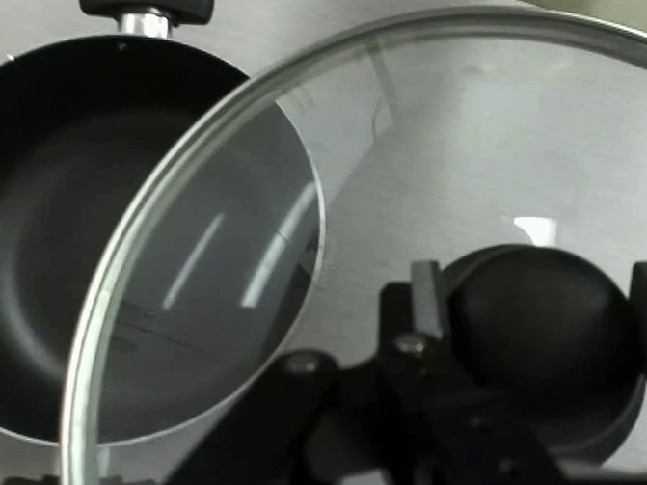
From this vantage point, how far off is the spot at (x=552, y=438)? 14.2 cm
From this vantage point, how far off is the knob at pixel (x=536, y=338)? 14.8 cm
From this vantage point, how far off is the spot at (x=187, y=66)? 45.8 cm
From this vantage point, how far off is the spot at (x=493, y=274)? 15.7 cm
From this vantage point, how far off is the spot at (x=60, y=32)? 56.3 cm
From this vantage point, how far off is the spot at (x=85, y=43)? 44.6 cm
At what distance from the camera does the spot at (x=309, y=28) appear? 56.6 cm
